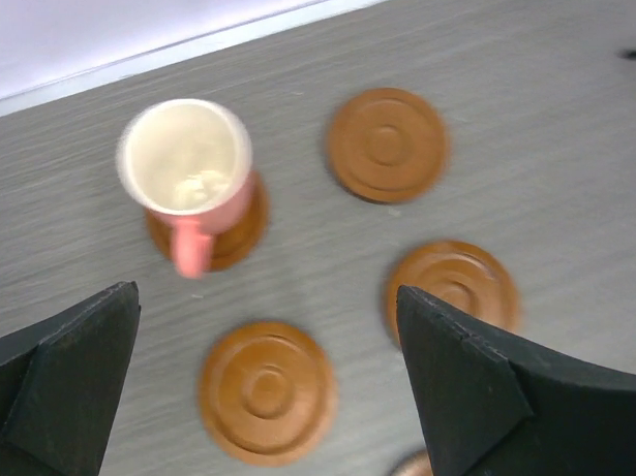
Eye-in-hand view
[request] Determine whether the surface at <476, 249> is positioned at a distance of less than 600 millimetres from the camera.
[reply] Yes
[request] Estimate how far from the lens the surface at <156, 226> is.
[reply] About 378 millimetres
[request] Less than 600 millimetres between the lens and the surface at <344, 230>?
[reply] Yes
[request] I want to know how far the surface at <156, 226> is from the surface at <145, 409>.
[reply] About 152 millimetres
[request] Of the two, the surface at <309, 39> and the surface at <300, 370>, which is closest to the camera?
[reply] The surface at <300, 370>
